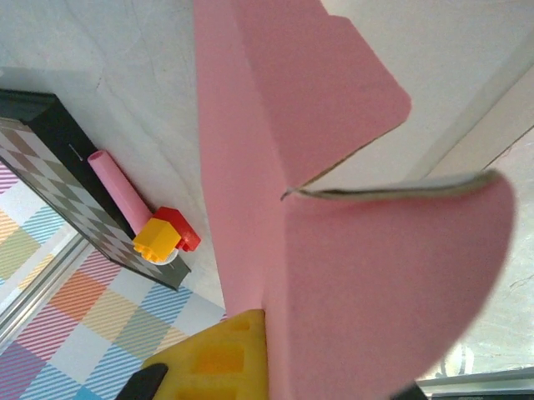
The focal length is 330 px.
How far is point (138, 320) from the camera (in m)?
0.716
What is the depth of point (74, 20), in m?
0.229
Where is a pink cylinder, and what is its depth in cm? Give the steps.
Location: (132, 206)
Edge pixels: (96, 152), (144, 224)
Size in pixels = √((144 − 96)² + (224 − 152)²) = 87 px
Physical size ≈ 10.3 cm
Depth = focal length × physical size / size in pixels = 330 × 10.3 / 87 = 39.1 cm
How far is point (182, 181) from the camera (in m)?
0.338
